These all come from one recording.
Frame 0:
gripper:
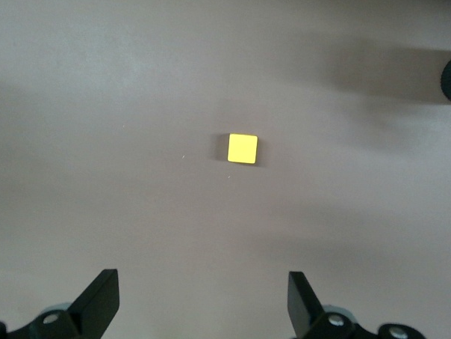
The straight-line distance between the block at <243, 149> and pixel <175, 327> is 0.432 m.
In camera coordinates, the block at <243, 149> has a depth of 0.523 m.
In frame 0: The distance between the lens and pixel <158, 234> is 0.603 m.
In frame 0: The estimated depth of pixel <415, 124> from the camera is 0.555 m.
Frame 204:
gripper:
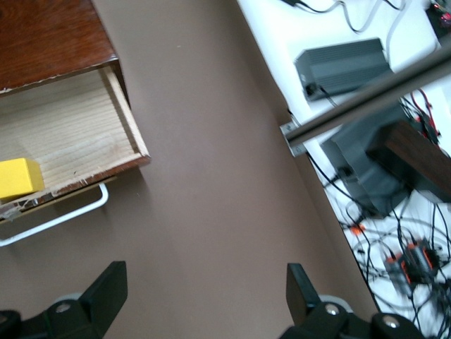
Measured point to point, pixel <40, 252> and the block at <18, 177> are 0.215 m apart.
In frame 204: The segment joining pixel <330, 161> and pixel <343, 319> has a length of 0.640 m.
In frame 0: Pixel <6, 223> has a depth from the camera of 0.607 m.
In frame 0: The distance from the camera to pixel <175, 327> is 0.640 m.
